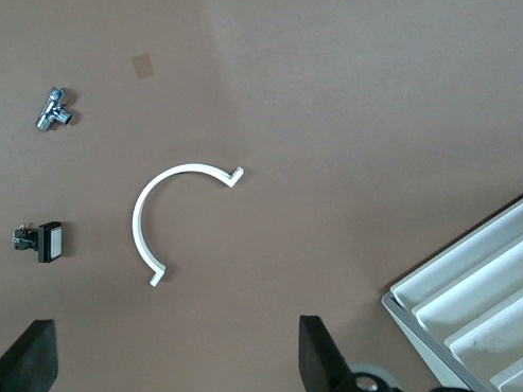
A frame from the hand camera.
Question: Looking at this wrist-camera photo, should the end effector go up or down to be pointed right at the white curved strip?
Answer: up

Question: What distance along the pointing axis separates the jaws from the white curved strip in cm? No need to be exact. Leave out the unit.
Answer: 39

